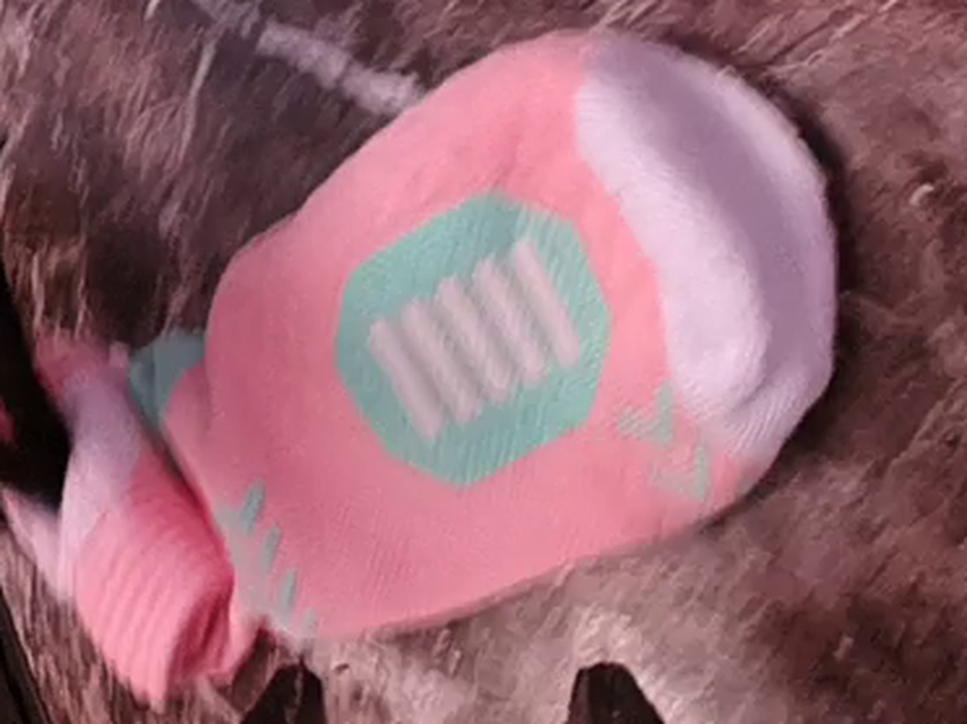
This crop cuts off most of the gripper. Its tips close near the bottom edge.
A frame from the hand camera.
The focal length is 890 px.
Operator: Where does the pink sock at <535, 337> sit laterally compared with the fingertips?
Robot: 0.5 inches right
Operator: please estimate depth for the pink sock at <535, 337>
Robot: approx. 5.7 inches
